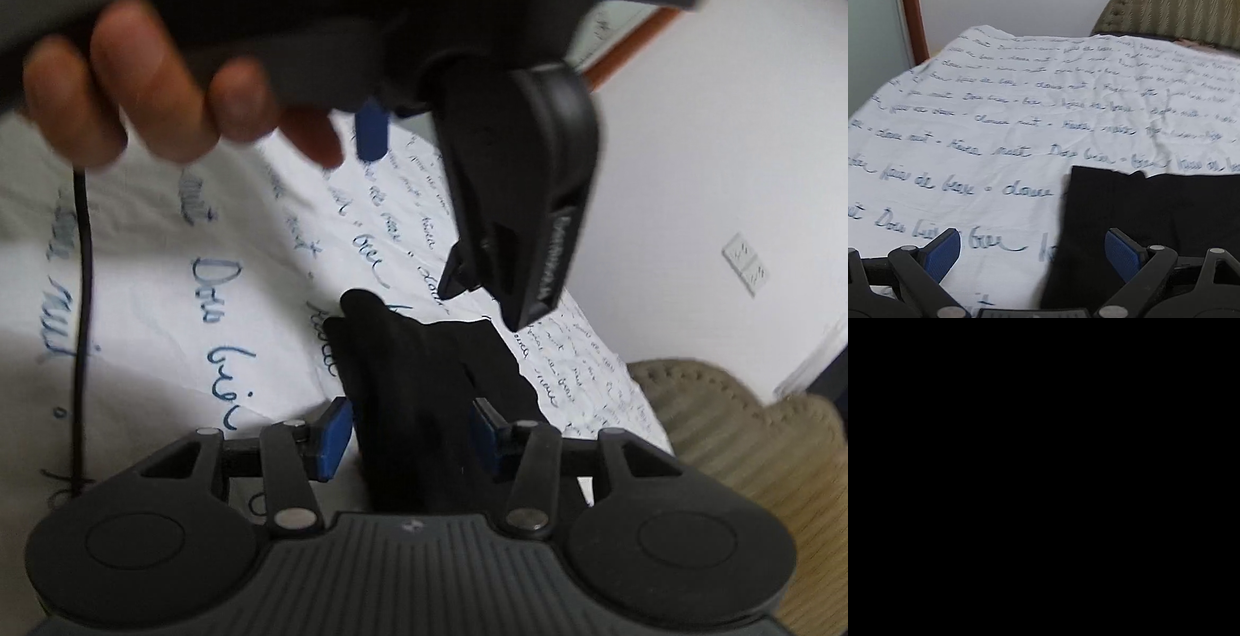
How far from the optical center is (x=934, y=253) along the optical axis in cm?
10.5

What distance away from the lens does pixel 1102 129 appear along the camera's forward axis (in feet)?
1.23

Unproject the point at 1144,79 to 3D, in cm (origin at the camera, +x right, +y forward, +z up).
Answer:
(20.1, 50.9, 15.8)

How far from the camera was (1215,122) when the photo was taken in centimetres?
39.3

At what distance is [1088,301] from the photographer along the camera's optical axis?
18.8cm

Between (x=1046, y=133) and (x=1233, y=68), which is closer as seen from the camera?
(x=1046, y=133)

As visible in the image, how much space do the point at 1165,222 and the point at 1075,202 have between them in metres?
0.09

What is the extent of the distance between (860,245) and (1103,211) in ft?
0.78

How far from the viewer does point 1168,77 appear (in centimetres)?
52.3

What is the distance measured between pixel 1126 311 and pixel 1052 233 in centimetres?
18.5

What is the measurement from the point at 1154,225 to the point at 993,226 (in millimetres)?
152

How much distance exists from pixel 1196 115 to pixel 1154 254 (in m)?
0.39

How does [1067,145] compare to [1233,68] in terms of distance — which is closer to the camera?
[1067,145]

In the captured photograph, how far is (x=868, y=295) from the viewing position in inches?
2.28

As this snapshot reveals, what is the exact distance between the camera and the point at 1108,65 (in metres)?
0.55

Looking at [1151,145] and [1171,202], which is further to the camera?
[1151,145]

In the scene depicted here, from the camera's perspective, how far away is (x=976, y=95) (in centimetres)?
45.1

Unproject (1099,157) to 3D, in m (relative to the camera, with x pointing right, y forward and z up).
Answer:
(0.066, 0.328, 0.002)

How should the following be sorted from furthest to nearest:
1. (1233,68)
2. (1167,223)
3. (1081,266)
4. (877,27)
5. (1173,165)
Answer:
(877,27), (1233,68), (1173,165), (1167,223), (1081,266)

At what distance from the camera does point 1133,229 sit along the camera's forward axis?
0.24m

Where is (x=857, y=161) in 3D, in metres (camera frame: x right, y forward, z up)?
(-0.248, 0.309, -0.001)

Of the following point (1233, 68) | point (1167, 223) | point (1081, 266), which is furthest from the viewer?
point (1233, 68)

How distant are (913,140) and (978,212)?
0.16 metres
